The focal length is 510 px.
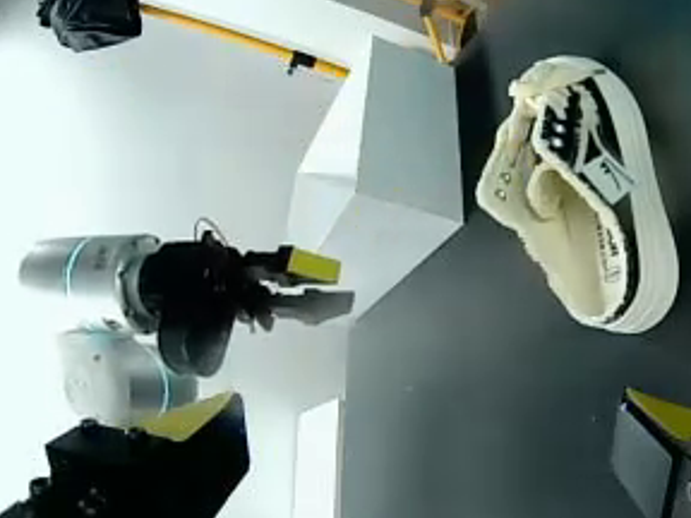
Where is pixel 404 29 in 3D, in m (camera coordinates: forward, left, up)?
(2.216, -0.251, 1.085)

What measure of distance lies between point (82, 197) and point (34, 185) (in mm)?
210

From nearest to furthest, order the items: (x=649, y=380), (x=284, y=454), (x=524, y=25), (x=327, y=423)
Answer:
1. (x=649, y=380)
2. (x=524, y=25)
3. (x=327, y=423)
4. (x=284, y=454)

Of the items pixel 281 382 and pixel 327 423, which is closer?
pixel 327 423

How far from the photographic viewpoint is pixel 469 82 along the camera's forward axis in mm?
668

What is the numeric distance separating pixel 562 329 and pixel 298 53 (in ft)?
4.81

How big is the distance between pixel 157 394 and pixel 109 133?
1.59m

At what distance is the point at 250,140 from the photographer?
1.98 meters

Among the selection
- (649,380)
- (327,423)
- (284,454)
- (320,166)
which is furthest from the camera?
(284,454)

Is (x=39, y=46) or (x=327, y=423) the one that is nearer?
(x=327, y=423)

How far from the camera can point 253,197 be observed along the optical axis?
6.232ft

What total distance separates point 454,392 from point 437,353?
6.4 cm

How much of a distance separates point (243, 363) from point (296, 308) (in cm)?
132.6

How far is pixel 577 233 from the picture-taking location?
1.129 feet

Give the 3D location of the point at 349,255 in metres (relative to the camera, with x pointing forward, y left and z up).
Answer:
(0.677, -0.005, 0.005)

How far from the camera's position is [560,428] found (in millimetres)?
361

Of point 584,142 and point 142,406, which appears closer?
point 584,142

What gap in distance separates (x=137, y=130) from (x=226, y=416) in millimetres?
1972

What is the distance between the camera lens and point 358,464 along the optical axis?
737mm

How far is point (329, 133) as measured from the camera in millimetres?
861

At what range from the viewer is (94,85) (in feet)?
5.99

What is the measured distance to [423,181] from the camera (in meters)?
0.60

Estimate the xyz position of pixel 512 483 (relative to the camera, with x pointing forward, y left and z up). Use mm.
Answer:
(399, -139, -201)
